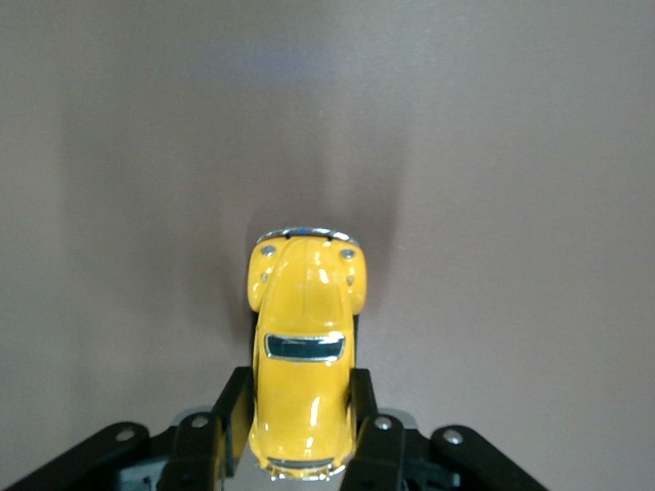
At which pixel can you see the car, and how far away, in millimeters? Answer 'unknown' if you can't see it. x=304, y=359, 139 mm
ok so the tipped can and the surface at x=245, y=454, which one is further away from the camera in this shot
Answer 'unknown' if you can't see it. unknown
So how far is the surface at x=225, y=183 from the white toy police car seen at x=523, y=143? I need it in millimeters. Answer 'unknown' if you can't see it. unknown
